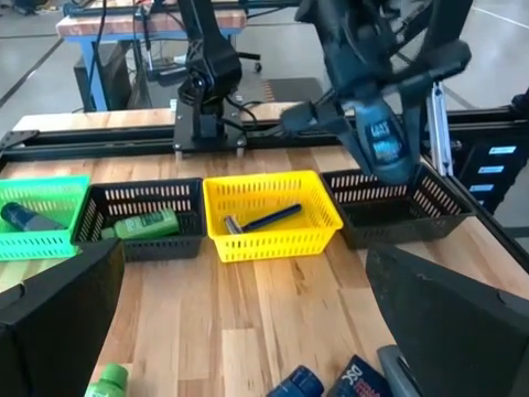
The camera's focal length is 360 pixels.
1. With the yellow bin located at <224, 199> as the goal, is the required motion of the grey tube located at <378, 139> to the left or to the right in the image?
left
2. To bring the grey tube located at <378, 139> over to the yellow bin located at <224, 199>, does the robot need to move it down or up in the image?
down
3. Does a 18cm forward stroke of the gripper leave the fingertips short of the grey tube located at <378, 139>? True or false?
true
